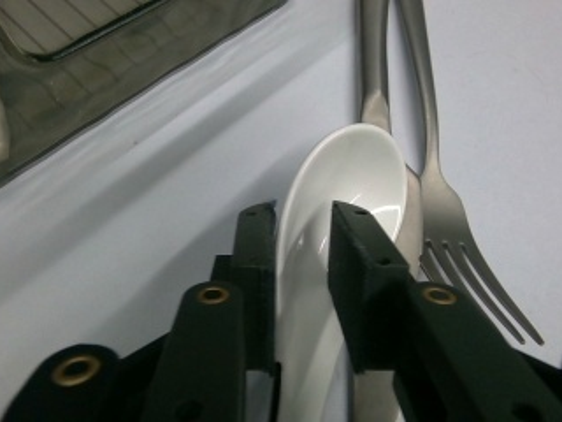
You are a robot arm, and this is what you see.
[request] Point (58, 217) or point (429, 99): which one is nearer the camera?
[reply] Point (58, 217) is nearer the lens.
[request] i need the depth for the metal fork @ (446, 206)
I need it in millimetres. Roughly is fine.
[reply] 137 mm, roughly.
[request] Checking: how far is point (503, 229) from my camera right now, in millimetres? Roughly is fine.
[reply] About 138 mm.
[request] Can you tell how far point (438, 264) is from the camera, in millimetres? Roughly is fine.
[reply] I'd say 124 mm.
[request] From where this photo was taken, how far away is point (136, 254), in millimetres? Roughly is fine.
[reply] Around 115 mm.
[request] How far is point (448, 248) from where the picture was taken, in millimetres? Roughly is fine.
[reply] It's about 130 mm away.
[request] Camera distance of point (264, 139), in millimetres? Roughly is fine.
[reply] Close to 138 mm.
